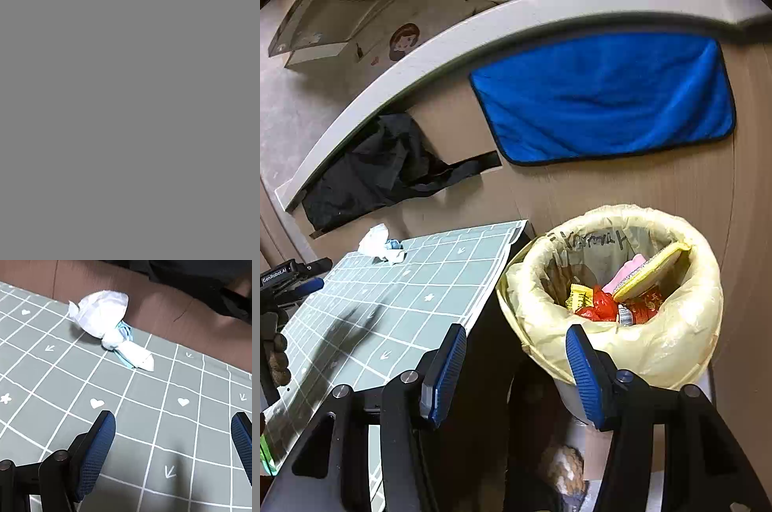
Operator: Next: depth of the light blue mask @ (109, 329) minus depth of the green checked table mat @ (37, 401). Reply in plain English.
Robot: 64 mm, approximately.
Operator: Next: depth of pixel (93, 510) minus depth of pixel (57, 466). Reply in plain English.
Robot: 78 mm, approximately.
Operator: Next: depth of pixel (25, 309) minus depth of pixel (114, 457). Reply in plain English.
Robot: 119 mm, approximately.
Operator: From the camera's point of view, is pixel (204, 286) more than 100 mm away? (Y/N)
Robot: Y
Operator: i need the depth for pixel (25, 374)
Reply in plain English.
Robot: It's about 233 mm away.
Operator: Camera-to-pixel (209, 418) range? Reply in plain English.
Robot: Its depth is about 250 mm.
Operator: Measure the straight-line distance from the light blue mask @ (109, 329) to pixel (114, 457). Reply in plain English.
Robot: Just about 170 mm.
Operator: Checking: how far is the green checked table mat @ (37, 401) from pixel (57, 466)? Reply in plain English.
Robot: approx 155 mm
